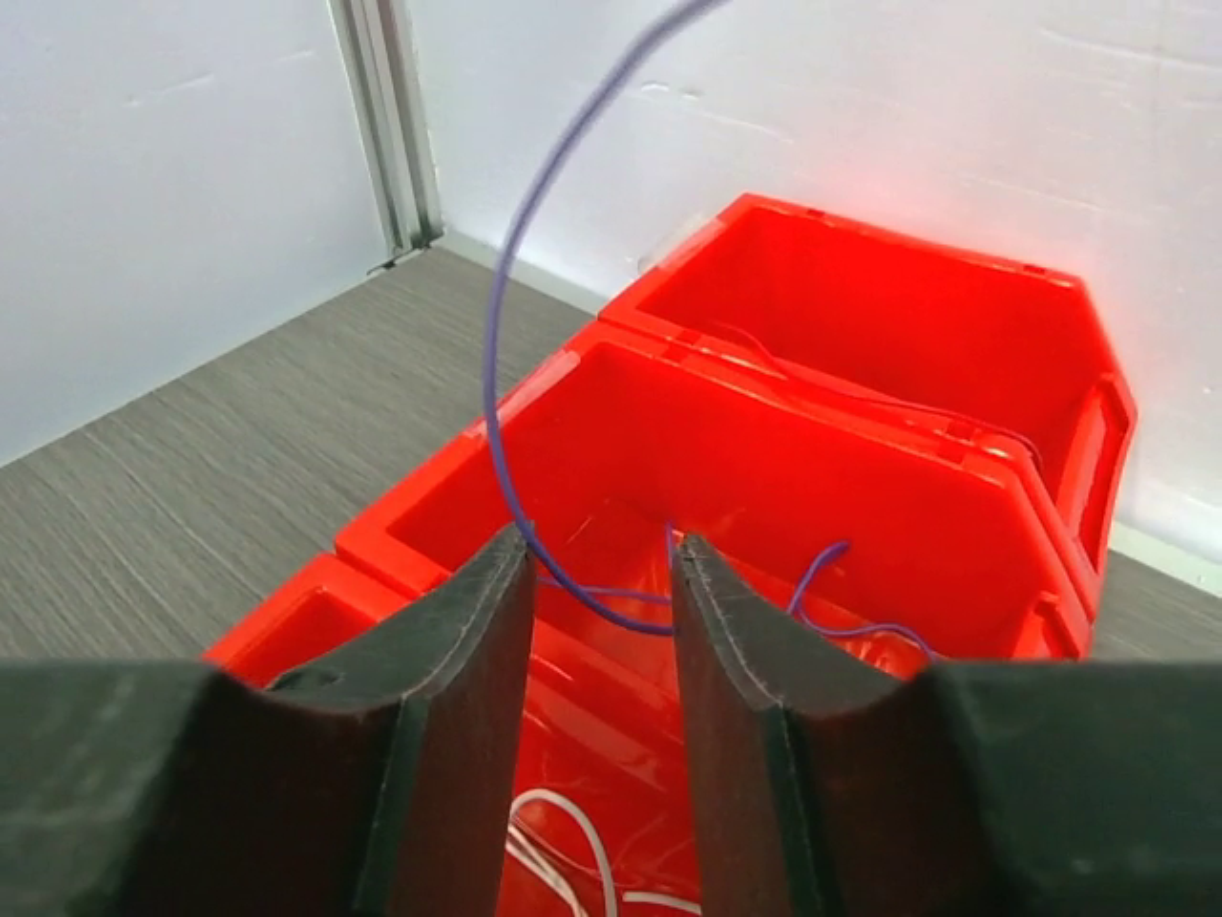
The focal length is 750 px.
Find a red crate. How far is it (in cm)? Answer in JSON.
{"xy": [846, 310], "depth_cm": 32.8}
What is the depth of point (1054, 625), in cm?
20.8
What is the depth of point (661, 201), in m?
0.381
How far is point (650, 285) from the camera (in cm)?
27.0
